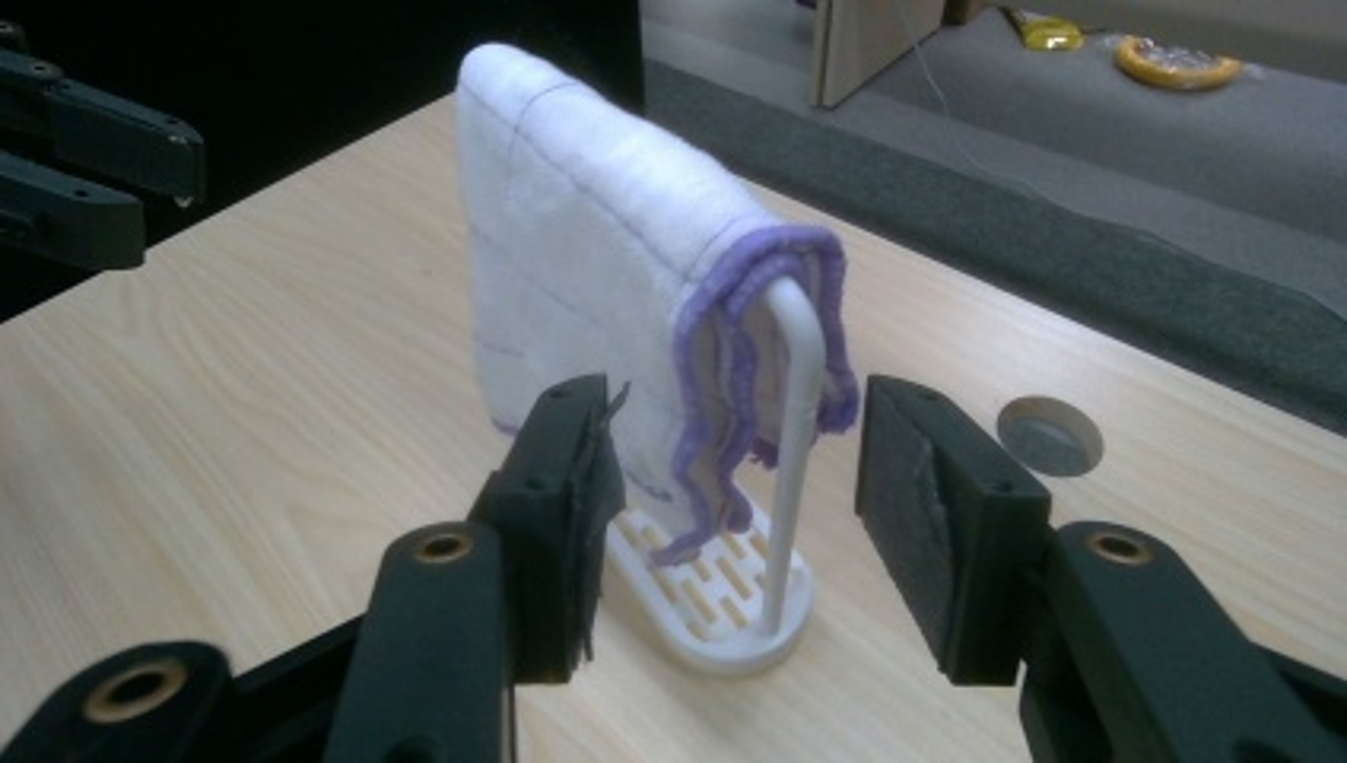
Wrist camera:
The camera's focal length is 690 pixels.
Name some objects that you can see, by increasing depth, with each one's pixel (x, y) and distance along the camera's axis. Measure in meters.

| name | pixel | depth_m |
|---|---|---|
| white towel | [602, 240] | 0.172 |
| white plastic towel rack | [744, 599] | 0.286 |
| yellow tape roll | [1173, 68] | 1.678 |

